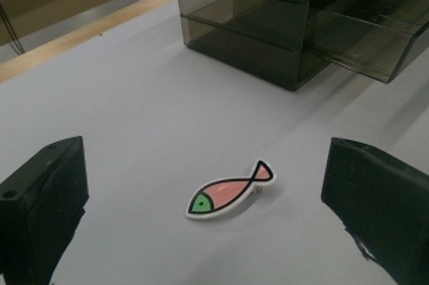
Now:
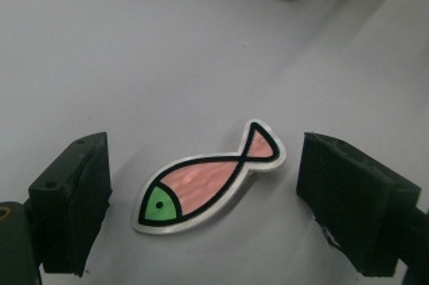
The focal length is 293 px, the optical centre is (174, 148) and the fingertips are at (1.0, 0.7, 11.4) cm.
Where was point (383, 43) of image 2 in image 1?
[357, 120]
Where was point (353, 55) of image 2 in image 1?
[334, 127]
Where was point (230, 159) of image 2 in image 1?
[244, 180]
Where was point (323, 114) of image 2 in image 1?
[309, 162]
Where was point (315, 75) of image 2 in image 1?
[306, 138]
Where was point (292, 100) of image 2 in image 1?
[289, 152]
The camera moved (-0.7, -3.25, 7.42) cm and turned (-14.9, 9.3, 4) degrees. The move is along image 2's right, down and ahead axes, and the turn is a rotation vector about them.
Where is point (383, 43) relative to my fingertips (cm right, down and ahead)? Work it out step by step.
In image 1: (357, 120)
Lens distortion: small
With the camera's turn undone = (357, 120) rotated by (14.9, -9.3, -4) degrees = (301, 34)
Shift in x = 301 - 383 = -82 px
Pixels from centre = 301 - 174 = 127 px
Depth = (focal length * move right - pixels from centre * move ahead) / shift = (293 * (-0.7) - 127 * 7.42) / (-82) = (-205.1 - 942.34) / (-82) = -1147.44 / (-82) = 14.0 cm
Right of the camera = (x - centre x) * depth / focal length = (383 - 174) * 14.0 / 293 = 10.0 cm
Down from the camera = (y - centre y) * depth / focal length = (43 - 148) * 14.0 / 293 = -5.0 cm
Offset = (right, down, depth) - fingertips = (10.0, -5.0, 14.0) - (1.0, 0.7, 11.4) = (9.0, -5.7, 2.6) cm
Between the fingers? no
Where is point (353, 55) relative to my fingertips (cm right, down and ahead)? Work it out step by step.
In image 1: (334, 127)
Lens distortion: small
With the camera's turn undone = (334, 127) rotated by (14.9, -9.3, -4) degrees = (279, 42)
Shift in x = 279 - 353 = -74 px
Pixels from centre = 279 - 174 = 105 px
Depth = (focal length * move right - pixels from centre * move ahead) / shift = (293 * (-0.7) - 105 * 7.42) / (-74) = (-205.1 - 779.1) / (-74) = -984.2 / (-74) = 13.3 cm
Right of the camera = (x - centre x) * depth / focal length = (353 - 174) * 13.3 / 293 = 8.1 cm
Down from the camera = (y - centre y) * depth / focal length = (55 - 148) * 13.3 / 293 = -4.2 cm
Offset = (right, down, depth) - fingertips = (8.1, -4.2, 13.3) - (1.0, 0.7, 11.4) = (7.1, -4.9, 1.9) cm
Between the fingers? no
